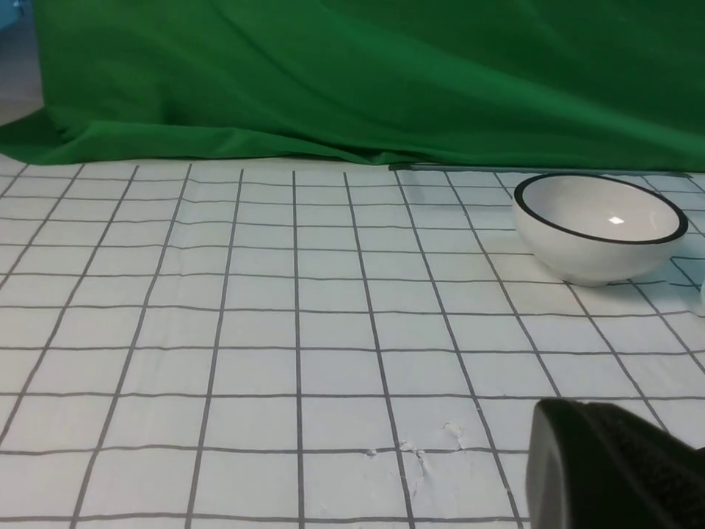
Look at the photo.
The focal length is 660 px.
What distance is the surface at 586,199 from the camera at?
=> It's about 50.5 cm away.
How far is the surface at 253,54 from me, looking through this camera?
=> Close to 60.8 cm.
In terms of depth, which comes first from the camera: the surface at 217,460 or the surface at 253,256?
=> That's the surface at 217,460.
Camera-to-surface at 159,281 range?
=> 44.2 cm.
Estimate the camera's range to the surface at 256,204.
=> 55.4 cm, roughly.
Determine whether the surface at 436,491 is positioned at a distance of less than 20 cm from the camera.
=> no
